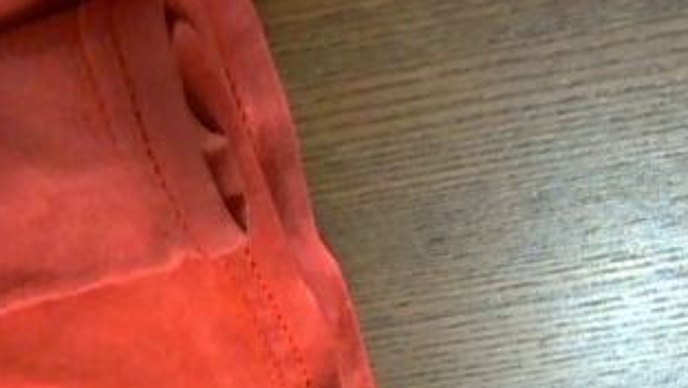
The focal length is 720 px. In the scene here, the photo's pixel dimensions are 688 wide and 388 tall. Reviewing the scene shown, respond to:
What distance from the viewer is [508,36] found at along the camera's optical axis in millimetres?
140

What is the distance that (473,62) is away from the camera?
0.465ft

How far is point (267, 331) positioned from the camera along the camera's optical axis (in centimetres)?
15.5

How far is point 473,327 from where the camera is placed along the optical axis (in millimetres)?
165

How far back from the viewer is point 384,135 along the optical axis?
147 millimetres

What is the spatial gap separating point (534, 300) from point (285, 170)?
2.57 inches

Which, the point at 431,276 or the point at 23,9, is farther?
the point at 431,276

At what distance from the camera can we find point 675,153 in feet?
0.494

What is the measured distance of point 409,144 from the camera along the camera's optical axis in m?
0.148

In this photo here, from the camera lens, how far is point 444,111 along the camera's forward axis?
0.476 ft

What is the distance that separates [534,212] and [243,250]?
6.2 centimetres

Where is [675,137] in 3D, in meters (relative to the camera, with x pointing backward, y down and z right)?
(-0.149, -0.011, 0.068)

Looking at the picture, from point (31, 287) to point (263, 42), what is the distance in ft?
0.232

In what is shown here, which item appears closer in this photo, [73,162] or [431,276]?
[73,162]

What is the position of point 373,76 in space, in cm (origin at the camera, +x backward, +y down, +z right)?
(-14.2, -2.3, 0.6)

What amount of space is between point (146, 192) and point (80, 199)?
0.52 inches

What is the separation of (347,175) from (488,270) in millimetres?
39

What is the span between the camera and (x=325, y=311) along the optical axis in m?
0.155

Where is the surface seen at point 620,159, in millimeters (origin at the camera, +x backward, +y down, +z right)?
(-151, -7, 58)

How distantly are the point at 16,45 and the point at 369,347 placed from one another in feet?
0.317

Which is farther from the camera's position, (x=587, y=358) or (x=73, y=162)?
(x=587, y=358)
